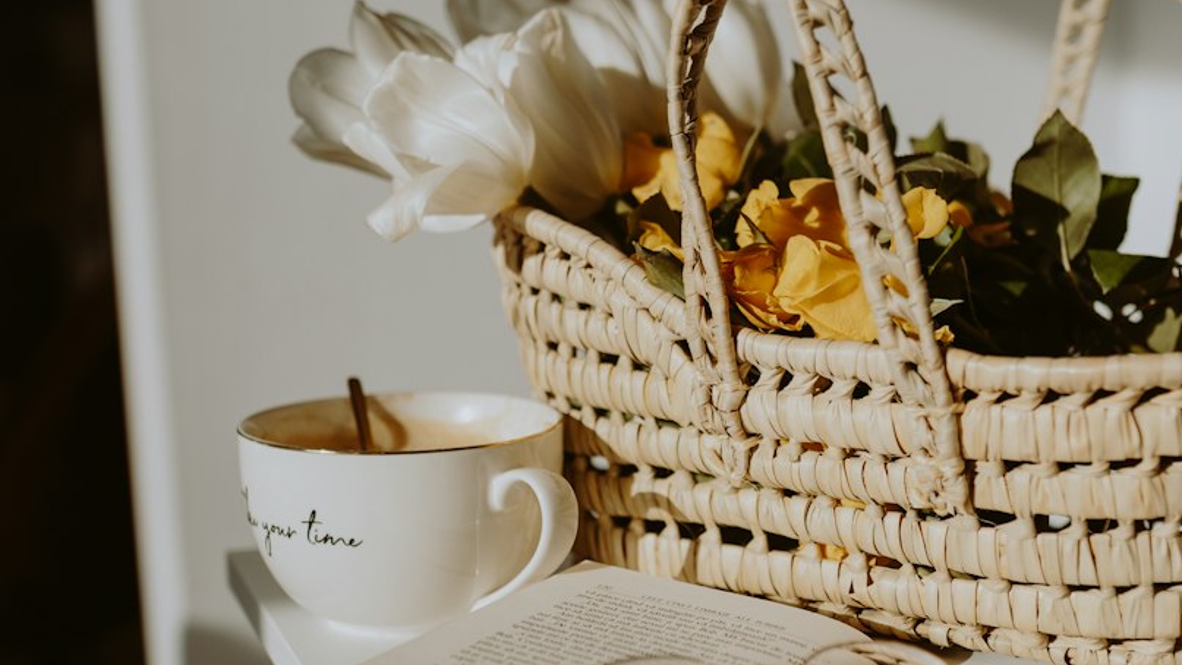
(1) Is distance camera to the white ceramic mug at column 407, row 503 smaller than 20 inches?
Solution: No
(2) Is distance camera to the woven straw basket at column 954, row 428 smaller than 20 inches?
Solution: No
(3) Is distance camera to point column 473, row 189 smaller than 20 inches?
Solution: No
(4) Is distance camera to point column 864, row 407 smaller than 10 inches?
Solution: No
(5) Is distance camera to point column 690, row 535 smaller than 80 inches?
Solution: Yes
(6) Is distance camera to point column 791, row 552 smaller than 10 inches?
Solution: No
